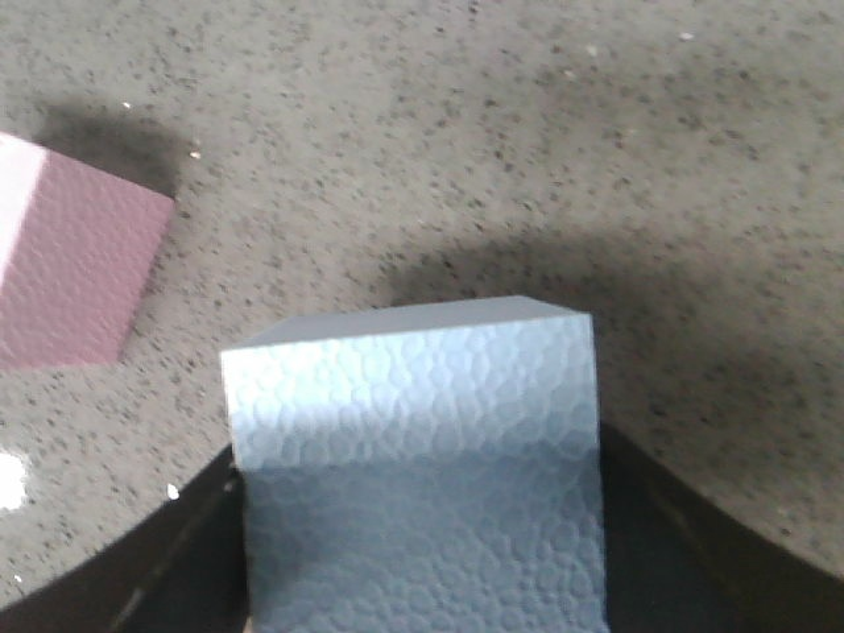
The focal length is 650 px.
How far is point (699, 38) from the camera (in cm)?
19.7
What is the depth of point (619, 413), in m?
0.19
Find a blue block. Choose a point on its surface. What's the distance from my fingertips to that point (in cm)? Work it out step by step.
Where the fingertips would meet: pixel (434, 479), depth ≈ 11.7 cm
Blue block: pixel (417, 460), depth ≈ 10.6 cm
Forward = object depth − fingertip depth = 10.6 − 11.7 = -1.1 cm
Right of the fingertips ≈ -0.3 cm
Down from the fingertips ≈ -0.6 cm
Straight-line distance = √(forward² + right² + down²) = √((-1.1)² + (-0.3)² + (-0.6)²) = 1.3 cm
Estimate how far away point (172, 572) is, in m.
0.07
